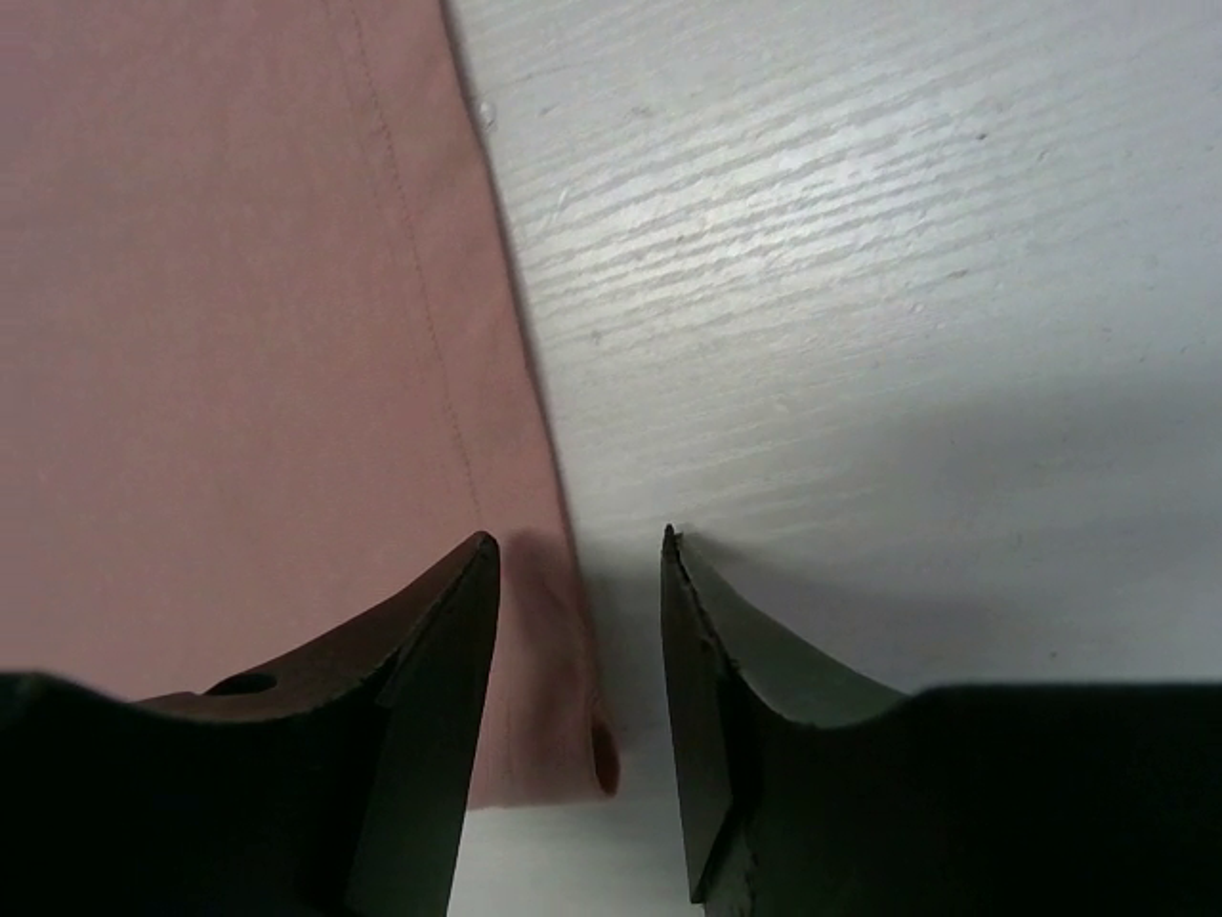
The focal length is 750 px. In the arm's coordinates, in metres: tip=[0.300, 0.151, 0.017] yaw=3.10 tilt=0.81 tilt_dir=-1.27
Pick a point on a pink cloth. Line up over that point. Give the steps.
Pink cloth: at (270, 392)
Going straight down, the gripper lands at: (591, 546)
Error right in the image ~ -0.079 m
Error up in the image ~ 0.030 m
Image right, in the arm's axes = (cos(yaw), sin(yaw)) = (cos(3.10), sin(3.10)) = (-0.999, 0.042)
Image up, in the arm's axes = (-sin(yaw), cos(yaw)) = (-0.042, -0.999)
Move = error right * image right + error up * image up = -0.079 * (-0.999, 0.042) + 0.030 * (-0.042, -0.999) = (0.078, -0.033) m
Goal = tip + move = (0.300, 0.151) + (0.078, -0.033) = (0.378, 0.118) m
Distance to move = sqrt(0.078**2 + (-0.033)**2) = 0.085 m
Lined up before the move (within 0.02 m)? 0.085 >= 0.02, so no
